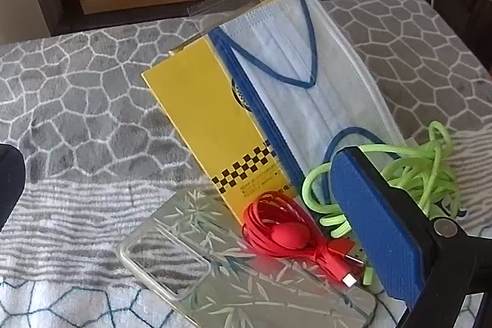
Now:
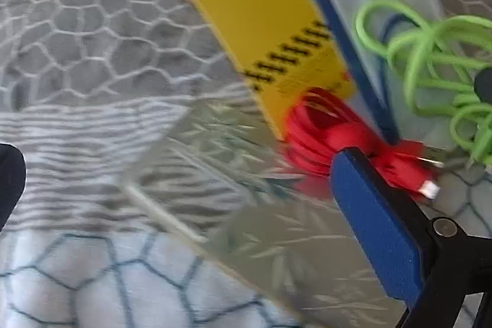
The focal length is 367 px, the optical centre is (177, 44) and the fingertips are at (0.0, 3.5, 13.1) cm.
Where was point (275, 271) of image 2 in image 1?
[226, 324]
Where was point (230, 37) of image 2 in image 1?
[199, 153]
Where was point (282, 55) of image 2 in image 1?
[244, 164]
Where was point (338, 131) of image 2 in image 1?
[280, 229]
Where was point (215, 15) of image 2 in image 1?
[191, 133]
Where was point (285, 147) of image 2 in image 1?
[243, 233]
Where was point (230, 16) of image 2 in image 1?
[200, 135]
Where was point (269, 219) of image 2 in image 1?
[225, 287]
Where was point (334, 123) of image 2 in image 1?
[279, 221]
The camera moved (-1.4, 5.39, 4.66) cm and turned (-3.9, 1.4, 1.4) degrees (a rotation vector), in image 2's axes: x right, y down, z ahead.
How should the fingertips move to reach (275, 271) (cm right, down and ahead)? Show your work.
In image 1: (226, 324)
Lens distortion: large, but it has little effect on this depth
Without the rotation = (226, 324) rotated by (3.9, -1.4, -1.4) degrees = (221, 285)
Shift in x = 221 - 275 = -54 px
Pixels from centre = 221 - 177 = 44 px
Depth = (focal length * move right - pixels from centre * move ahead) / shift = (367 * (-1.4) - 44 * 4.66) / (-54) = (-513.8 - 205.04) / (-54) = -718.84 / (-54) = 13.3 cm
Right of the camera: about 4.2 cm
Down from the camera: about 9.9 cm
Offset = (right, down, depth) - fingertips = (4.2, 9.9, 13.3) - (0.0, 3.5, 13.1) = (4.2, 6.4, 0.2) cm
Between the fingers? no
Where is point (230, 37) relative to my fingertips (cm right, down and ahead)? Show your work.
In image 1: (199, 153)
Lens distortion: small
Without the rotation = (199, 153) rotated by (3.9, -1.4, -1.4) degrees = (192, 126)
Shift in y = 126 - 37 = 89 px
Pixels from centre = 126 - 44 = 82 px
Depth = (focal length * move down - pixels from centre * move ahead) / shift = (367 * 5.39 - 82 * 4.66) / 89 = (1978.13 - 382.12) / 89 = 1596.01 / 89 = 17.9 cm
Right of the camera = (x - centre x) * depth / focal length = (230 - 177) * 17.9 / 367 = 2.6 cm
Down from the camera = (y - centre y) * depth / focal length = (37 - 44) * 17.9 / 367 = -0.3 cm
Offset = (right, down, depth) - fingertips = (2.6, -0.3, 17.9) - (0.0, 3.5, 13.1) = (2.6, -3.8, 4.8) cm
Between the fingers? no
